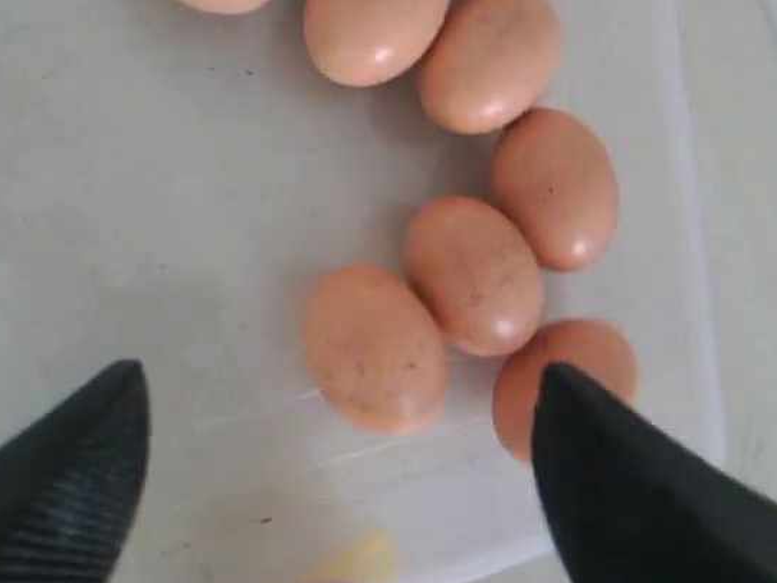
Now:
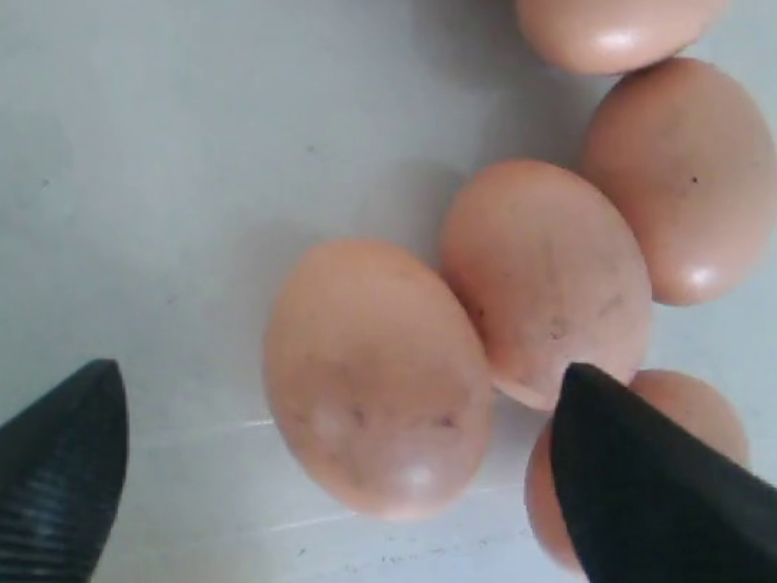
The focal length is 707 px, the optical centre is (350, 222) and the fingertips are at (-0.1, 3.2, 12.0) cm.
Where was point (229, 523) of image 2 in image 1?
[302, 460]
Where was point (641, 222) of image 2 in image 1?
[526, 223]
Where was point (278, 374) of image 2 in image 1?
[312, 356]
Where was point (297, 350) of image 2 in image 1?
[320, 339]
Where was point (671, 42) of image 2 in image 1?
[520, 104]
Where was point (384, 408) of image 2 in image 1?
[374, 363]
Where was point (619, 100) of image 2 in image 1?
[503, 143]
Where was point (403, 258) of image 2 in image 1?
[375, 274]
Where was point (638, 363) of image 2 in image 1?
[539, 316]
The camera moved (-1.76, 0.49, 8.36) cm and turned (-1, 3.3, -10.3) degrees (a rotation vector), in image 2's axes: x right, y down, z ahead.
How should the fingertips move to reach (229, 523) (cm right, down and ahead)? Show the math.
In image 1: (302, 460)
Lens distortion: small
Corrected for the turn = (302, 460) rotated by (1, -3.3, 10.3) degrees = (221, 432)
Shift in y = 432 - 523 = -91 px
Pixels from centre = 432 - 222 = 210 px
Depth = (focal length × move down - pixels from centre × move ahead) / shift = (707 × 0.49 - 210 × 8.36) / (-91) = (346.43 - 1755.6) / (-91) = -1409.17 / (-91) = 15.5 cm
Right of the camera = (x - centre x) × depth / focal length = (229 - 350) × 15.5 / 707 = -2.7 cm
Down from the camera = (y - centre y) × depth / focal length = (523 - 222) × 15.5 / 707 = 6.6 cm
From the fingertips = (right, down, depth) - fingertips = (-2.7, 6.6, 15.5) - (-0.1, 3.2, 12.0) = (-2.6, 3.4, 3.5) cm
Between the fingers? no
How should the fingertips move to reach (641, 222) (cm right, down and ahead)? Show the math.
In image 1: (526, 223)
Lens distortion: small
Corrected for the turn = (526, 223) rotated by (1, -3.3, 10.3) degrees = (482, 238)
Shift in x = 482 - 641 = -159 px
Pixels from centre = 482 - 350 = 132 px
Depth = (focal length × move right - pixels from centre × move ahead) / shift = (707 × (-1.76) - 132 × 8.36) / (-159) = (-1244.32 - 1103.52) / (-159) = -2347.84 / (-159) = 14.8 cm
Right of the camera = (x - centre x) × depth / focal length = (641 - 350) × 14.8 / 707 = 6.1 cm
Down from the camera = (y - centre y) × depth / focal length = (222 - 222) × 14.8 / 707 = 0.0 cm
From the fingertips = (right, down, depth) - fingertips = (6.1, 0.0, 14.8) - (-0.1, 3.2, 12.0) = (6.2, -3.2, 2.8) cm
Between the fingers? no
